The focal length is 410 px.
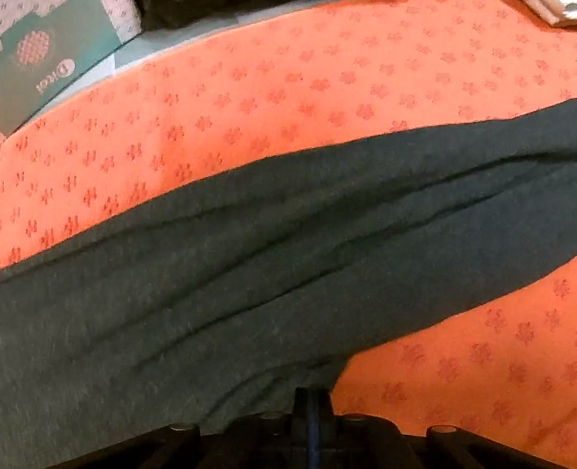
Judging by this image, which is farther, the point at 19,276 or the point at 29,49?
the point at 29,49

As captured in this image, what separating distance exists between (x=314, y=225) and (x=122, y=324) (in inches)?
3.90

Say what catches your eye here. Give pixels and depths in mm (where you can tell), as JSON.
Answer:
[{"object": "patterned box", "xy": [7, 29]}, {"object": "dark garment", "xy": [262, 258], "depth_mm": 184}, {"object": "orange cloth", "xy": [371, 82], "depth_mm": 240}]

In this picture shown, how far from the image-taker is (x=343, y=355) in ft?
0.562

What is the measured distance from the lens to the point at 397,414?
0.534ft

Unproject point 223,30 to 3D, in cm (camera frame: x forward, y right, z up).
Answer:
(27.3, -4.9, 15.1)

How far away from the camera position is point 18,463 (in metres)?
0.153

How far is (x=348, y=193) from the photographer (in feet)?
0.610

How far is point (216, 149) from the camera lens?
0.746 ft

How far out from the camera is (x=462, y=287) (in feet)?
0.576

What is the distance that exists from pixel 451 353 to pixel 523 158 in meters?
0.112

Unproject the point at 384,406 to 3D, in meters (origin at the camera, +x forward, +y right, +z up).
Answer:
(0.165, 0.041, -0.074)

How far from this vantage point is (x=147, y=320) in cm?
17.8

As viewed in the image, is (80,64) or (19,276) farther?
(80,64)

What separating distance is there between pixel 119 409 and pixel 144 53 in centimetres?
24.2

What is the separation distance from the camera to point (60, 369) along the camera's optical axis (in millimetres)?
172

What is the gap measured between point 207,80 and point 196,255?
13.0 cm

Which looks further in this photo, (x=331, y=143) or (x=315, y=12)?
(x=315, y=12)
